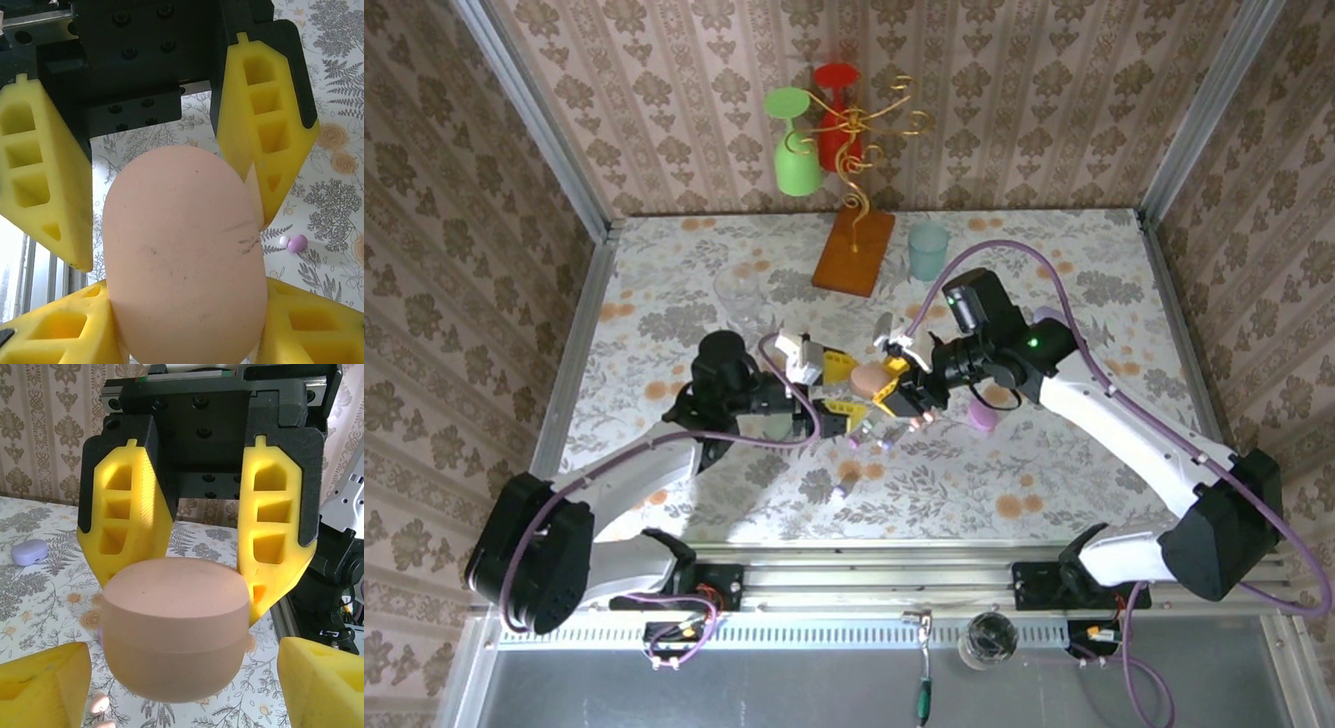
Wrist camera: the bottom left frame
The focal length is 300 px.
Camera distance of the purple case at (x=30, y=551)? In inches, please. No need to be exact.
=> Its depth is about 19 in.
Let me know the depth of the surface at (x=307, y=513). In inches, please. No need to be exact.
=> Close to 4 in.
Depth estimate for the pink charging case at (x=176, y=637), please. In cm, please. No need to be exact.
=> 6 cm or so.
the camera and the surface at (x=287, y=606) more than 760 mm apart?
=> No.
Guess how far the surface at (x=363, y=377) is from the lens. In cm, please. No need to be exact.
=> It's 57 cm away.
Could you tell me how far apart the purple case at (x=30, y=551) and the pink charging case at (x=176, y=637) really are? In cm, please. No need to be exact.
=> I'd say 49 cm.
